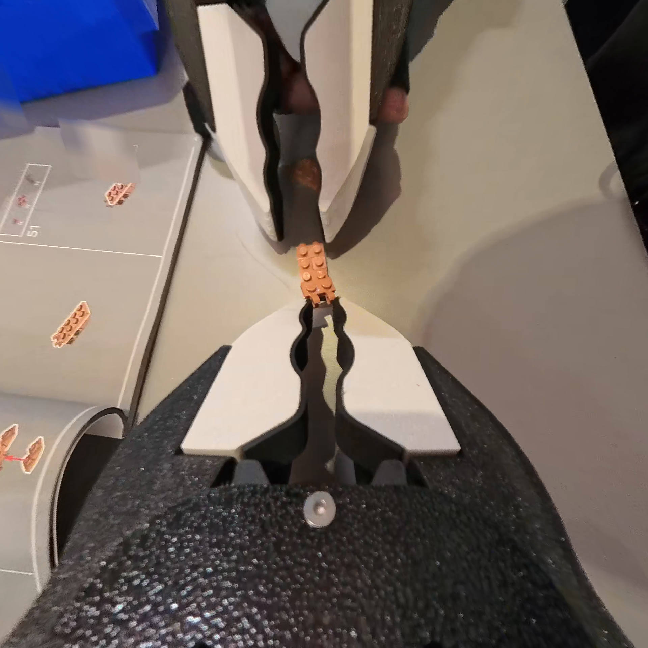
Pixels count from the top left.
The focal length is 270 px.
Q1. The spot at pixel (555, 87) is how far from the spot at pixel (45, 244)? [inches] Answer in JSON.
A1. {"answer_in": 13.8}

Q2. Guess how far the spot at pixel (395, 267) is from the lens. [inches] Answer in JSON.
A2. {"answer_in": 6.3}

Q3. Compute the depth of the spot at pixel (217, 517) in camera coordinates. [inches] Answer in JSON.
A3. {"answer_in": 1.9}

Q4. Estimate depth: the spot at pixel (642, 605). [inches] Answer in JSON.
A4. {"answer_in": 4.6}

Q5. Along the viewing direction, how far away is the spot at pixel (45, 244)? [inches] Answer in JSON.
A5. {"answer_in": 6.8}

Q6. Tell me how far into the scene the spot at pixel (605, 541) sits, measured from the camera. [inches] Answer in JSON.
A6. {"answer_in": 4.8}

